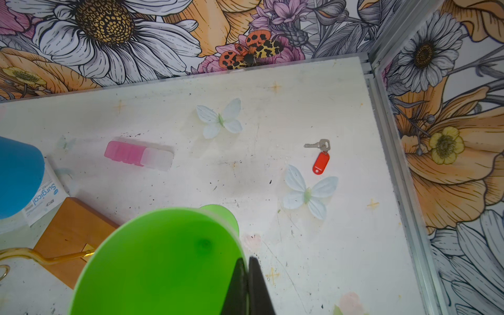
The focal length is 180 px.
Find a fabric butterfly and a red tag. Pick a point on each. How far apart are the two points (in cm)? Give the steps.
Fabric butterfly: pixel (261, 48), depth ≈ 41.1 cm
Red tag: pixel (323, 160), depth ≈ 35.9 cm
Offset across the image ≈ 27.2 cm
Depth offset = 41.1 − 35.9 = 5.2 cm
Total distance = √(offset across the image² + depth offset²) = √(27.2² + 5.2²) = 27.7 cm
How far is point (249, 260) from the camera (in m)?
0.091
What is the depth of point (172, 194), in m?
0.371
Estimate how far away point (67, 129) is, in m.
0.425
